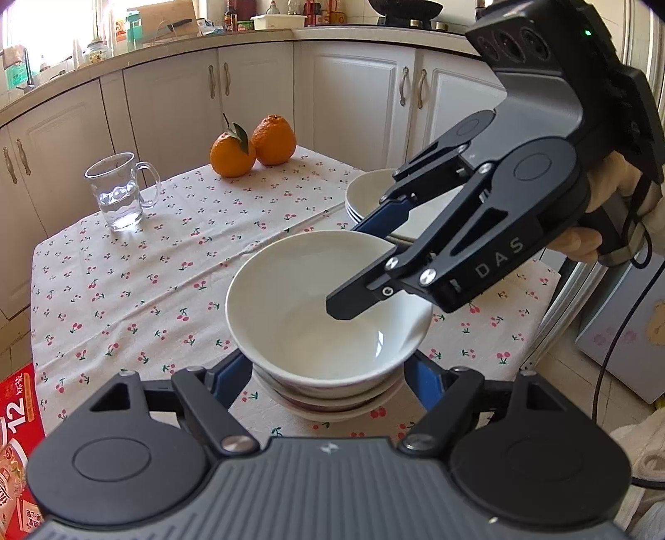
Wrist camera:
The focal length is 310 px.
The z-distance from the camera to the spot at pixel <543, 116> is 10.3 centimetres.
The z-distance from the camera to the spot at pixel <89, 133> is 73.5 centimetres.
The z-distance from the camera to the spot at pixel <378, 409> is 21.6 centimetres.
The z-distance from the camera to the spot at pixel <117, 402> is 7.4 centimetres.
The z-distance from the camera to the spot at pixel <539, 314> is 28.2 centimetres.
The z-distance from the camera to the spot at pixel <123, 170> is 32.8 centimetres.
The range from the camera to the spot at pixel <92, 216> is 41.1 centimetres.
